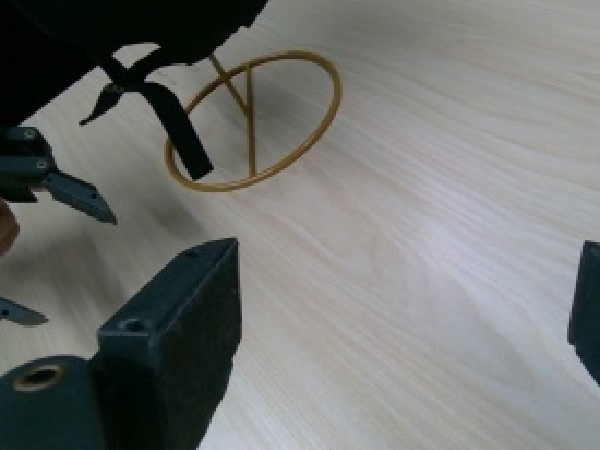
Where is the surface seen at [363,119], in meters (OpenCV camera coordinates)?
(0.047, -0.078, 0.347)

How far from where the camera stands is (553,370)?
196mm

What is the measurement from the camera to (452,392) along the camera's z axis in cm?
21.0

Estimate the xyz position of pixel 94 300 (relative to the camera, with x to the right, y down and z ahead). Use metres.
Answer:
(-0.143, 0.053, 0.353)

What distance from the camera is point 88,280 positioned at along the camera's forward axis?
1.209ft

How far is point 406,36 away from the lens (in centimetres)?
38.6

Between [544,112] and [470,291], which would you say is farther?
[544,112]

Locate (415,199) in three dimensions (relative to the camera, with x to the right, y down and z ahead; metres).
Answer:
(0.071, -0.015, 0.283)

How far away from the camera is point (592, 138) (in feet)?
0.834

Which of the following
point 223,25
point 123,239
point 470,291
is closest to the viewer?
point 470,291

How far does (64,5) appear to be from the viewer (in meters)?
0.246

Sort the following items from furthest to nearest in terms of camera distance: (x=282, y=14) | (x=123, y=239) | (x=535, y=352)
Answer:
(x=282, y=14), (x=123, y=239), (x=535, y=352)

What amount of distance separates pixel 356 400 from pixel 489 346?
0.069 m

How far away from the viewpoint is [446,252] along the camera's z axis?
0.831 feet

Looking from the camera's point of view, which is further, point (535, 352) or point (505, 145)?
point (505, 145)

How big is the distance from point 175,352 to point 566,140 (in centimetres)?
26.7

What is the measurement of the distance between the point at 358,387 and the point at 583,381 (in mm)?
102

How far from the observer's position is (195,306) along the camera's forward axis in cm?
7.7

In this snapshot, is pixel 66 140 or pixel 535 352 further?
pixel 66 140

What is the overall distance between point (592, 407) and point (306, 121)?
27.3cm

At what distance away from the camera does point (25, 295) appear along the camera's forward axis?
0.390 meters

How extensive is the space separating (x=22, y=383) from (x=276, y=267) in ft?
0.773

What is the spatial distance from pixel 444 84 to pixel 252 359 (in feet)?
0.749
